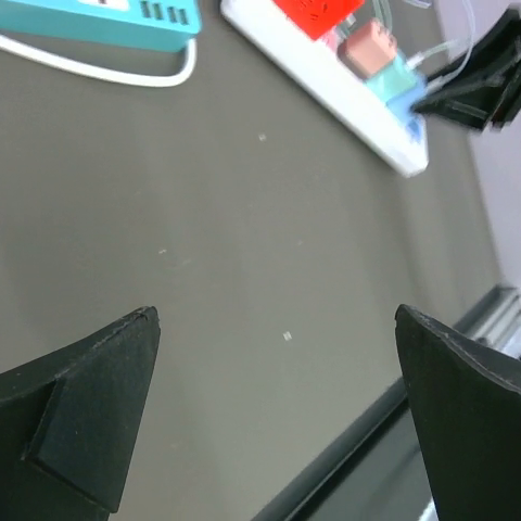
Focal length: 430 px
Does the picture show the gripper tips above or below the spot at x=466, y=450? Above
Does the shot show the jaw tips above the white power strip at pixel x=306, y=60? No
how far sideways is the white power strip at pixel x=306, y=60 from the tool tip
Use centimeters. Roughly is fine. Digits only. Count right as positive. 3
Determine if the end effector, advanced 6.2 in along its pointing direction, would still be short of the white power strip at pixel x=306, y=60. Yes
